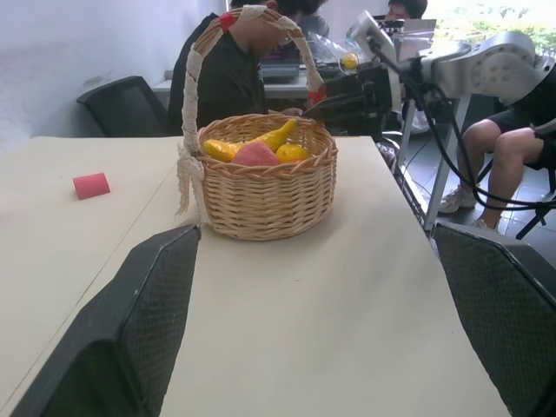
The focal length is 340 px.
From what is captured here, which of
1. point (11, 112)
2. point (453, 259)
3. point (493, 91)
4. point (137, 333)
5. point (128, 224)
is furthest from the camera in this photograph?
point (11, 112)

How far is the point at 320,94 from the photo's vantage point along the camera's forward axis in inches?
17.25

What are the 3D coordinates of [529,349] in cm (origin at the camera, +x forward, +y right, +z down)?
(6.5, 4.8, 2.7)

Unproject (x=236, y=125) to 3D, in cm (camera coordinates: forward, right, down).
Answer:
(55.2, -6.7, -13.6)

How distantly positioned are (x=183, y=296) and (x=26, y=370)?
0.32 m

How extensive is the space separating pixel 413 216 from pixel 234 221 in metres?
0.26

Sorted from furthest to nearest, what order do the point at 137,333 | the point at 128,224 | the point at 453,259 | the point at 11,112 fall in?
the point at 11,112
the point at 128,224
the point at 453,259
the point at 137,333

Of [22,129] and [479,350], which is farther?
[22,129]

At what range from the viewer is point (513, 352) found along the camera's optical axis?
69 millimetres

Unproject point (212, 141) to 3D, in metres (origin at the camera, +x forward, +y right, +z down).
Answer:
(0.448, -0.086, -0.090)

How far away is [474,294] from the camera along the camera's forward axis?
0.269ft

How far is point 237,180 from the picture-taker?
1.278 feet

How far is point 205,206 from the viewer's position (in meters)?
0.43

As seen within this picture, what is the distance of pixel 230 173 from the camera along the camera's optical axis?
15.25 inches

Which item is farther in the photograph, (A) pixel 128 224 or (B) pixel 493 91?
(A) pixel 128 224

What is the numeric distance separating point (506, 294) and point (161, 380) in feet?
0.24

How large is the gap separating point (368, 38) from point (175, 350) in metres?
0.39

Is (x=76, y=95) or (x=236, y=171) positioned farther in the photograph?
(x=76, y=95)

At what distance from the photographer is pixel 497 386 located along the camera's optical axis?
2.92 inches

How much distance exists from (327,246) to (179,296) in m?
0.36

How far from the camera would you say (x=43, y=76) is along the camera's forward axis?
847 mm

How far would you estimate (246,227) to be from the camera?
1.401 ft
